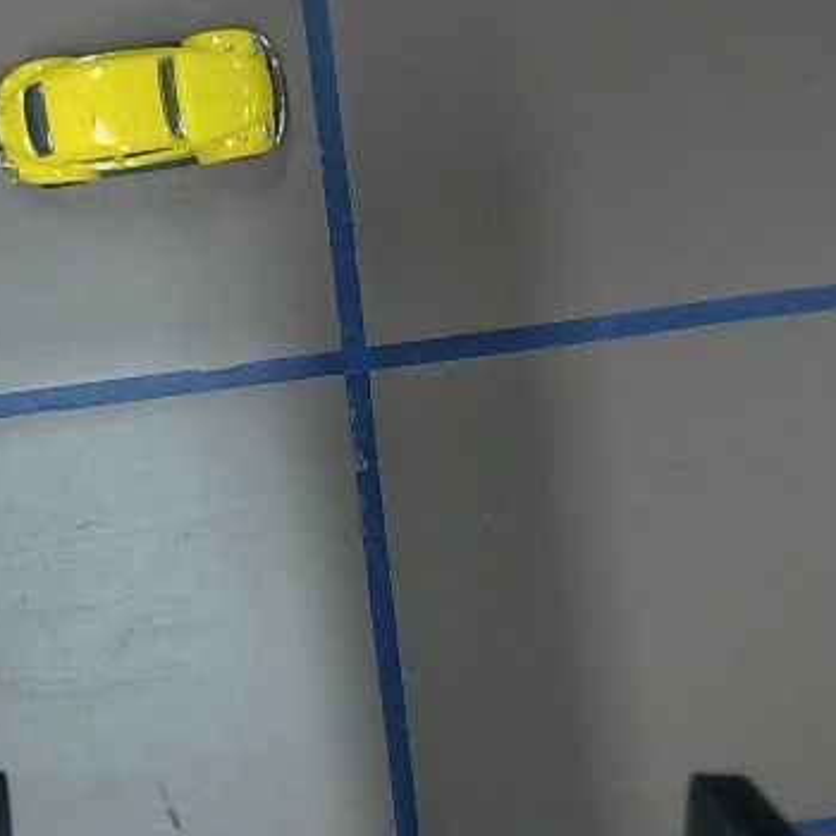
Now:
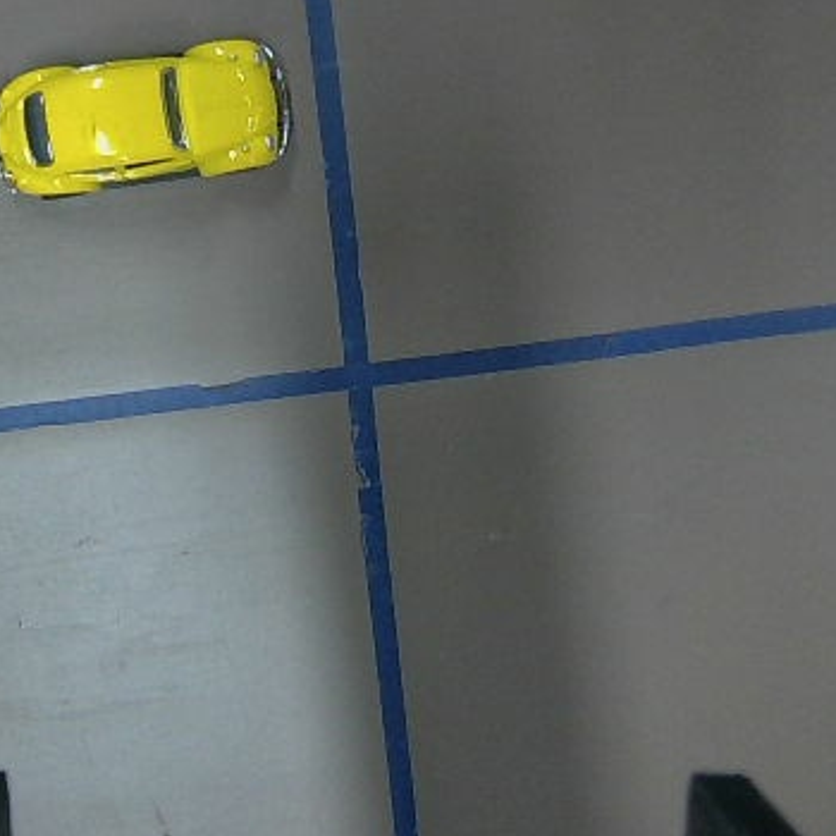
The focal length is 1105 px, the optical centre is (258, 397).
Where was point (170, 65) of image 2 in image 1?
[168, 55]
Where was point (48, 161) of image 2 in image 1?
[49, 150]
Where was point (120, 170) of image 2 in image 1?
[119, 159]
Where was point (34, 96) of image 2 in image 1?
[34, 87]
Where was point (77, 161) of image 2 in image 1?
[77, 150]
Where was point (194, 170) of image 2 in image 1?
[192, 159]
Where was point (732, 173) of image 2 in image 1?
[723, 157]
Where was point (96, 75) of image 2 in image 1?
[95, 65]
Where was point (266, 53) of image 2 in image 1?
[262, 42]
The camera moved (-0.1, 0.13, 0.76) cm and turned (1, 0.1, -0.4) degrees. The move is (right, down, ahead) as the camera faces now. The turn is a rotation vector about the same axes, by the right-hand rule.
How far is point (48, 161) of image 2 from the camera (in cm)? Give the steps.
Same point in image 1: (49, 150)
Lens distortion: small
Without the rotation = (49, 150) rotated by (-1, -0.1, 0.4) degrees = (49, 169)
Disparity in y = 169 − 161 = 8 px, too small to triangulate
Depth by eye ≈ 41.4 cm
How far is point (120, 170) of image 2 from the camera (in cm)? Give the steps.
Same point in image 1: (119, 159)
Lens distortion: small
Without the rotation = (119, 159) rotated by (-1, -0.1, 0.4) degrees = (119, 178)
Disparity in y = 178 − 170 = 8 px, too small to triangulate
Depth by eye ≈ 41.4 cm
